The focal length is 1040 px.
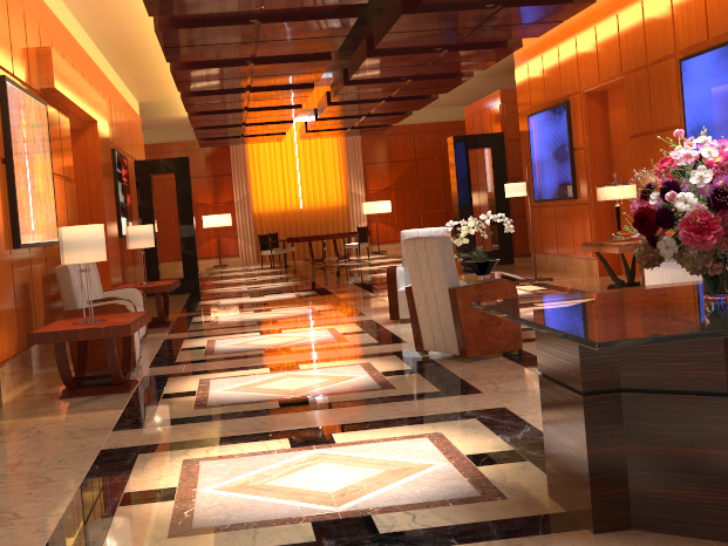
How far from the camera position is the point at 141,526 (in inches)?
165

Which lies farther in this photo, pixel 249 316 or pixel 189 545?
pixel 249 316

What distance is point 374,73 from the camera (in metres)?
15.6

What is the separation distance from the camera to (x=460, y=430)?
5506mm

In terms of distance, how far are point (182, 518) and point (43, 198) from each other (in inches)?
249

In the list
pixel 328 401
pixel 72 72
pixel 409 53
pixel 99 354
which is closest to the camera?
pixel 328 401

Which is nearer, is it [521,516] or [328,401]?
[521,516]

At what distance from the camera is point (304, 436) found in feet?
18.6

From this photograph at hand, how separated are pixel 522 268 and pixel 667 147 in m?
6.18

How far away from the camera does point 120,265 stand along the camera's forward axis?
1523 cm

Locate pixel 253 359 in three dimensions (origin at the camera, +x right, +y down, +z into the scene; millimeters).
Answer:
(-960, 748, 9052)

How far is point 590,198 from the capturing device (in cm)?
1487

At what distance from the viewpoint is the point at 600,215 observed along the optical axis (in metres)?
14.9

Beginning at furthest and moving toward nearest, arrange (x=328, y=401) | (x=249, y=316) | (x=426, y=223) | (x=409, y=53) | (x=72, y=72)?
(x=426, y=223), (x=409, y=53), (x=249, y=316), (x=72, y=72), (x=328, y=401)

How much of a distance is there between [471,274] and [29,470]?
5.72 meters

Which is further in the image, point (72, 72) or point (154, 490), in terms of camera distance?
point (72, 72)

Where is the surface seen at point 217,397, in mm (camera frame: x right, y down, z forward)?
(-1011, 859, 7171)

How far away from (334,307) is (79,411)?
6.66 m

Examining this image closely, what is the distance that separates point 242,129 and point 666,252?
20.1 meters

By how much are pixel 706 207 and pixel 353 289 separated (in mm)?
12708

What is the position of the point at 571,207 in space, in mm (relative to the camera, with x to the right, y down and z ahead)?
(3113, -981, 15647)

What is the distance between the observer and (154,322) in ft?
42.4

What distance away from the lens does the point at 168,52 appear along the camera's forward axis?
12149 mm
